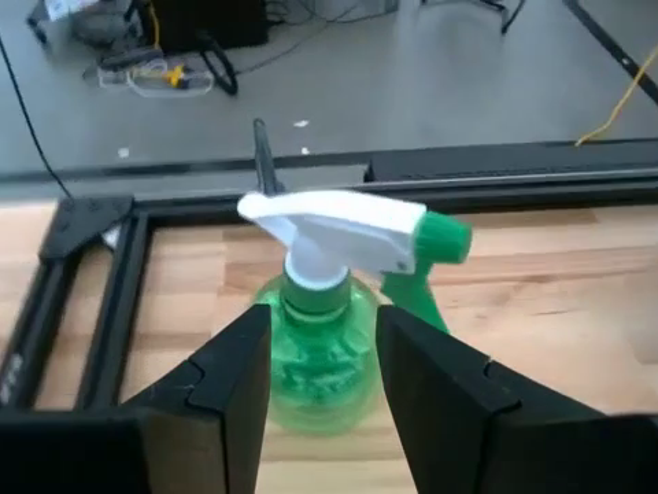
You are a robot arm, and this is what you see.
- Is the spray bottle less than 100 mm away from the gripper tips or not? True or false?
- True.
